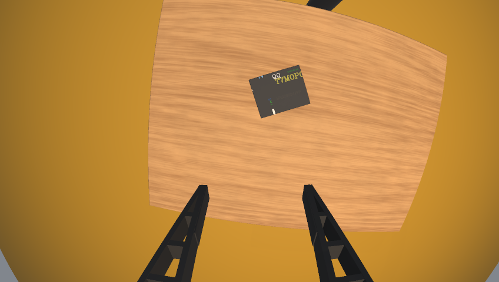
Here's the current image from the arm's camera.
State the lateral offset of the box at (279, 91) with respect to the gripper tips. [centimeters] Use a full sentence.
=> The left/right gap between the gripper fingers and the box measures 4.5 centimetres to the right.
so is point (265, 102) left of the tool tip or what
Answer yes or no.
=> No.
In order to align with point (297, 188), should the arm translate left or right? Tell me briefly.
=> Relative to the gripper, point (297, 188) is on the right.
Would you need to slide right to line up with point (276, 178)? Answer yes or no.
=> Yes.
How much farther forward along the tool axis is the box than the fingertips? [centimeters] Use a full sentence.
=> To be level with the box, the gripper must still advance 29.6 centimetres.
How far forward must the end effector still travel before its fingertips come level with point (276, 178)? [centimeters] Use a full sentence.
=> The approach-axis offset between the TCP and point (276, 178) is 28.8 centimetres.
